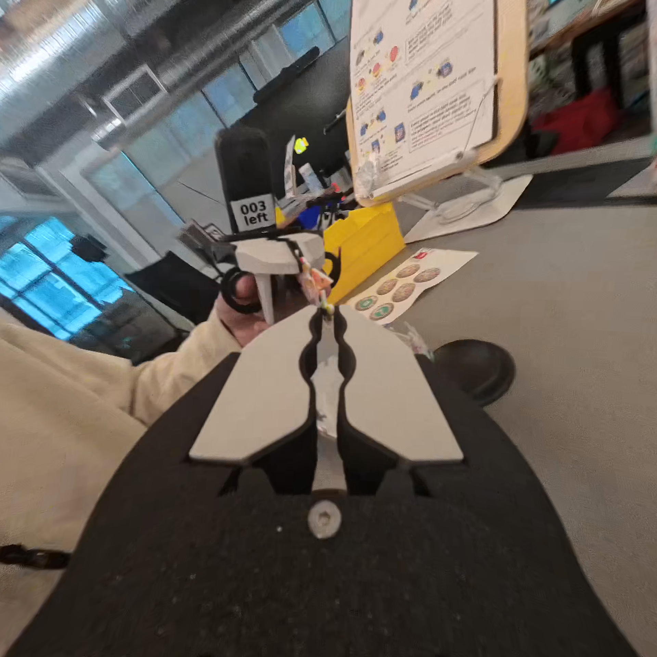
the spot at (63,8) depth value: 2.17 meters
sensor-to-spot at (459,43) distance: 0.39 meters
the spot at (155,275) range from camera: 1.28 meters
farther-by the spot at (112,76) vs the spot at (20,89): 1.02 meters
the spot at (69,544) depth estimate: 0.25 meters
